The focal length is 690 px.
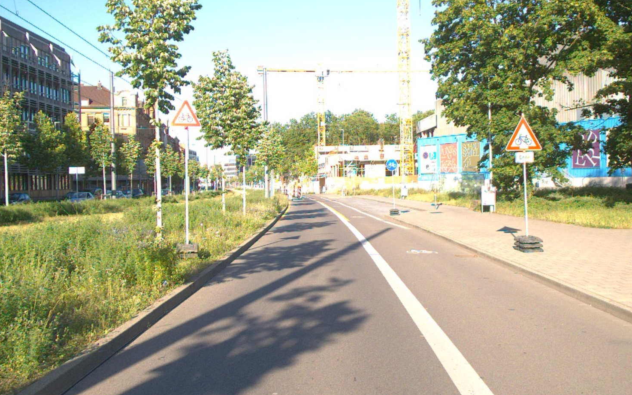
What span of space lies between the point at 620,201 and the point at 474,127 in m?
7.56

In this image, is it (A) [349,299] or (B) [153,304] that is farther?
(A) [349,299]

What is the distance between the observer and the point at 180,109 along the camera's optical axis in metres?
13.3

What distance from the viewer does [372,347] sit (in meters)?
6.63

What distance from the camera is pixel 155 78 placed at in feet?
47.0

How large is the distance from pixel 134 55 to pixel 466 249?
925 cm

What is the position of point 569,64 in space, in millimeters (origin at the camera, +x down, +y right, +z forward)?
(-5283, 10540, 28346)

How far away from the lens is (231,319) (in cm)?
798

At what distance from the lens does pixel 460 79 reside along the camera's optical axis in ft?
135

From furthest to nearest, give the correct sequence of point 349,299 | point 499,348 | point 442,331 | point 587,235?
point 587,235
point 349,299
point 442,331
point 499,348

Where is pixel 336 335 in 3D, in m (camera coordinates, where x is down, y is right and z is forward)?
(1.36, 0.21, 7.17)

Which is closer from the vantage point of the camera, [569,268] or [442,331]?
[442,331]

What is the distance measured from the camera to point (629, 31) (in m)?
27.3

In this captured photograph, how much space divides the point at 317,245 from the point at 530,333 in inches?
441

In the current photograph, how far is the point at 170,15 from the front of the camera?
14.0 metres

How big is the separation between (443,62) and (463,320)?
30730mm

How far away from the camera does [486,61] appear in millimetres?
32999

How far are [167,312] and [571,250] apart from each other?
984 cm

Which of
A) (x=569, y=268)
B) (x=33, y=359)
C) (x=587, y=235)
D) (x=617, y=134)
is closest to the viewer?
(x=33, y=359)

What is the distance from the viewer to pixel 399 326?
25.3 feet

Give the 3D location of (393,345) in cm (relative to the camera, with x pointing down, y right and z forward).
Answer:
(136, 75, 671)

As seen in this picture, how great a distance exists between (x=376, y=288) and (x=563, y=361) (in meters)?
4.69

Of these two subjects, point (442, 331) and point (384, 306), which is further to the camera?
point (384, 306)
